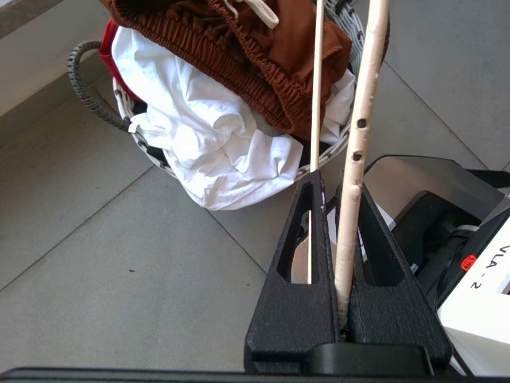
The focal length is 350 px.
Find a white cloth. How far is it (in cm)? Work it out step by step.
Location: (233, 164)
Opposite edges: (121, 75), (274, 193)
Apparent size = sqrt((274 - 121)^2 + (193 - 75)^2) = 193 px
Physical size ≈ 24.6 cm
Depth = focal length * physical size / apparent size = 350 * 24.6 / 193 = 44.6 cm
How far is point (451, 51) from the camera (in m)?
0.956
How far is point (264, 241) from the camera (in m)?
0.802
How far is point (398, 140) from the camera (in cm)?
89.6
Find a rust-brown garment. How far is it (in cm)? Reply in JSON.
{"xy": [254, 57], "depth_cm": 38.2}
